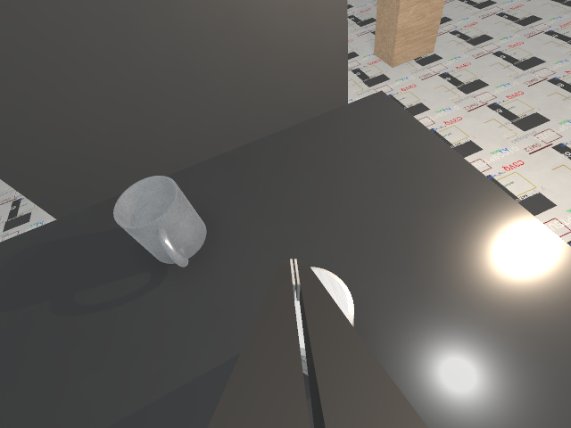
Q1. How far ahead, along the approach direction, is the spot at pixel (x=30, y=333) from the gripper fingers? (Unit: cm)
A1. About 18.0cm, forward only.

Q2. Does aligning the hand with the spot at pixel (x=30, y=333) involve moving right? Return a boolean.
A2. False

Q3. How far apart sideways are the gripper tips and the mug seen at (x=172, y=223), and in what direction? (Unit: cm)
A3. I'd say 13.2cm to the left.

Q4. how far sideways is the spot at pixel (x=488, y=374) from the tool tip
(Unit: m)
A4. 0.186m to the right to line up with the spot at pixel (x=488, y=374).

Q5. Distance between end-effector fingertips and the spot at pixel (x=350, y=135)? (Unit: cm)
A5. Around 39.3cm, I'd say.

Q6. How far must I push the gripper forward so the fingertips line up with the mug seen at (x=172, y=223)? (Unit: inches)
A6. It's 7.9in.

